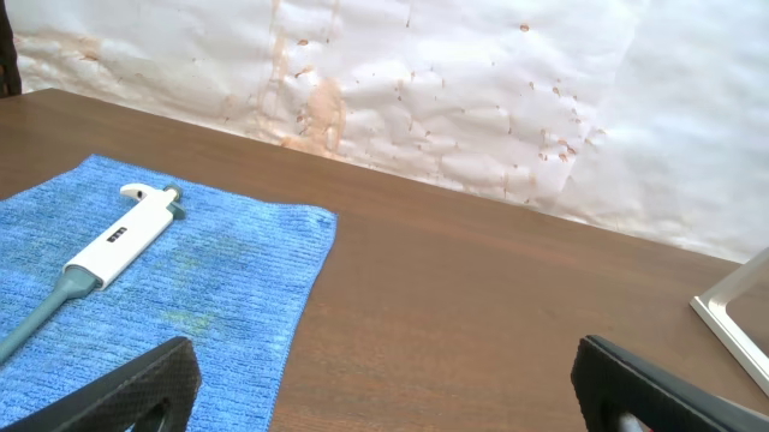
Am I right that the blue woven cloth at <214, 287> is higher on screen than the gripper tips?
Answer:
Yes.
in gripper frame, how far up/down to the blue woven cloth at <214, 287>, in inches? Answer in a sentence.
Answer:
For the arm to point straight at the blue woven cloth at <214, 287>, its up/down shift in the tool frame is 5 inches down.
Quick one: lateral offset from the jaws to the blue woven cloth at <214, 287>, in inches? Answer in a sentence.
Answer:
Taken left-right from the claw, the blue woven cloth at <214, 287> is located 6 inches left.
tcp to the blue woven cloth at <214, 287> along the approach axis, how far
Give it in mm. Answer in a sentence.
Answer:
Measured along the approach axis, the fingertips are short of the blue woven cloth at <214, 287> by 190 millimeters.
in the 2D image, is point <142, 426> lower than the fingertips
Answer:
Yes.
